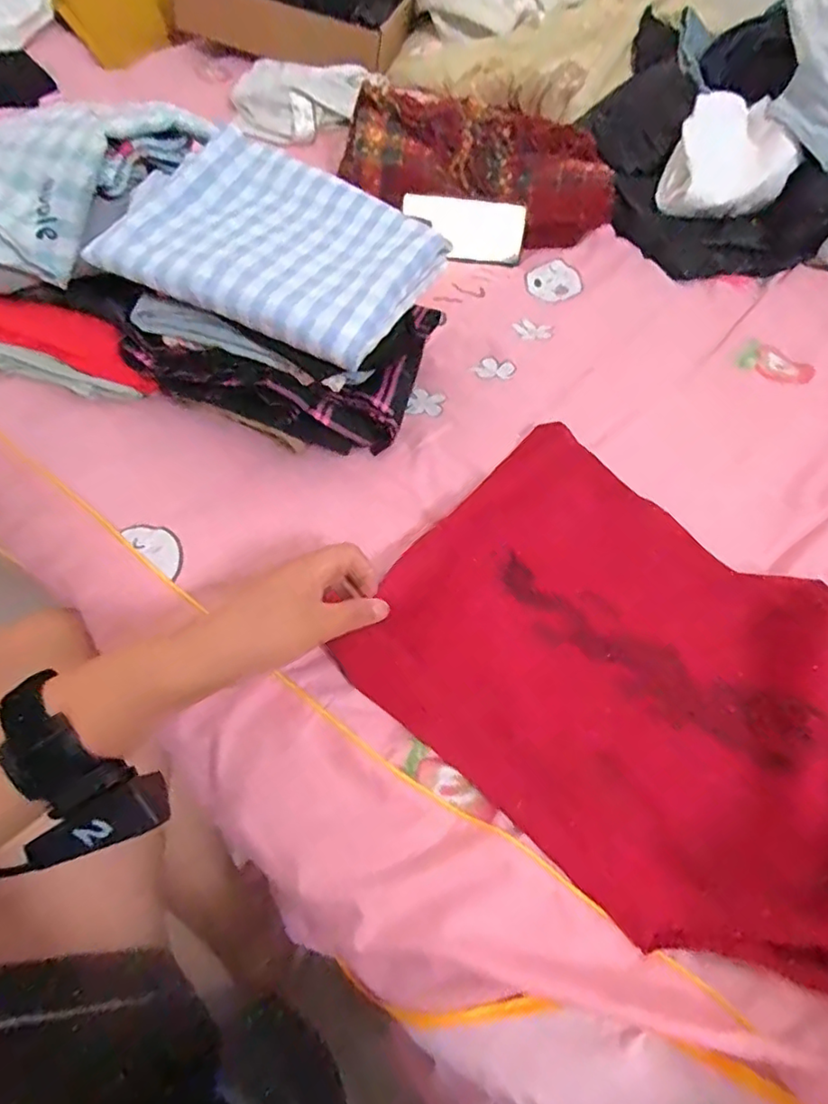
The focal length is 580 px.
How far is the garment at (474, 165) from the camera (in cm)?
76.9
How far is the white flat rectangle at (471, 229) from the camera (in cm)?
74.2
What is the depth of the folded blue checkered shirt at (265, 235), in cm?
48.5
